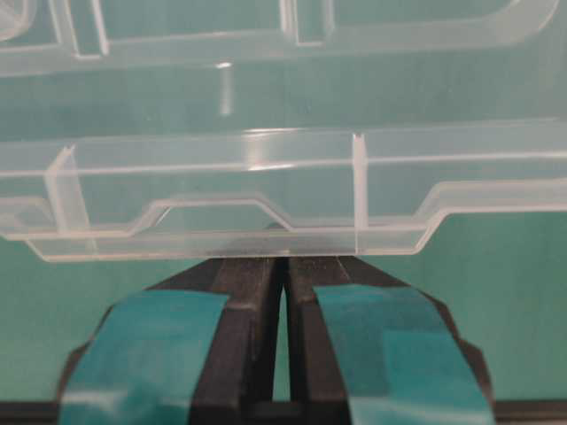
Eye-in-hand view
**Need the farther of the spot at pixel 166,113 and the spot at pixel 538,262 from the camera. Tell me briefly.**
I'd go with the spot at pixel 538,262.

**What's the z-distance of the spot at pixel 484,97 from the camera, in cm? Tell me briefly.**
Depth: 32.4 cm.

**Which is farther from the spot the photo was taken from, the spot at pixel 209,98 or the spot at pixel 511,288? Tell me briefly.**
The spot at pixel 511,288, by depth.

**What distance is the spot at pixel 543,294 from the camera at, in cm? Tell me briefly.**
37.5 cm, roughly.

